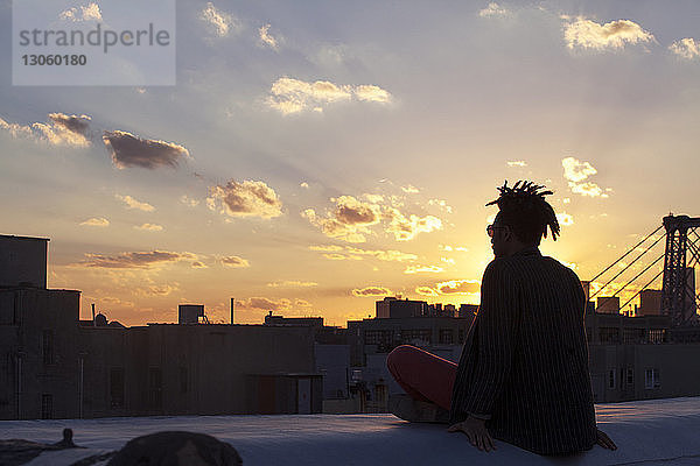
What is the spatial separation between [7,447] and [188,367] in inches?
1607

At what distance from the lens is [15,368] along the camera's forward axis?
3928 centimetres

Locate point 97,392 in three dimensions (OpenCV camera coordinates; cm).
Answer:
(-1376, 868, 4331)

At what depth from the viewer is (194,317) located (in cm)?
7025

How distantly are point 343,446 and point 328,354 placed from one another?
58.9 metres

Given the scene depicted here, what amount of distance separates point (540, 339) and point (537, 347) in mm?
54

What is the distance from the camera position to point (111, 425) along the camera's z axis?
15.9ft

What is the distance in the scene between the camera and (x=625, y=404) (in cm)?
777

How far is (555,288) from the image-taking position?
4.94m

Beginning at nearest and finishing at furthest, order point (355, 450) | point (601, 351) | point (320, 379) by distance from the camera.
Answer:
point (355, 450) → point (320, 379) → point (601, 351)

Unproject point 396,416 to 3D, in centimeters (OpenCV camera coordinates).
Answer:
(33, 133, 575)

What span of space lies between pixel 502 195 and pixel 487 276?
612mm

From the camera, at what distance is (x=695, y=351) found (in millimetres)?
55406

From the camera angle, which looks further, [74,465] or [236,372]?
[236,372]

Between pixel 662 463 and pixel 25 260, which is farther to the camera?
pixel 25 260

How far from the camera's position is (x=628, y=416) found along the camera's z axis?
6.15 metres

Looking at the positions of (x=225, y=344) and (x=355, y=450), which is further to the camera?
(x=225, y=344)

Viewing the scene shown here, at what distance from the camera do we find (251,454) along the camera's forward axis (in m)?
3.96

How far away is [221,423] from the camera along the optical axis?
5.14 meters

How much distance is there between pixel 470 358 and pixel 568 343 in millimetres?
613

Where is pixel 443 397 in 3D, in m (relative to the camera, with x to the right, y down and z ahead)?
(0.62, 1.08, 5.22)

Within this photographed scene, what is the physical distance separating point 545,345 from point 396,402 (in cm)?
123

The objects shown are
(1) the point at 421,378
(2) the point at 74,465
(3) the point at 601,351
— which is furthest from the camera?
(3) the point at 601,351
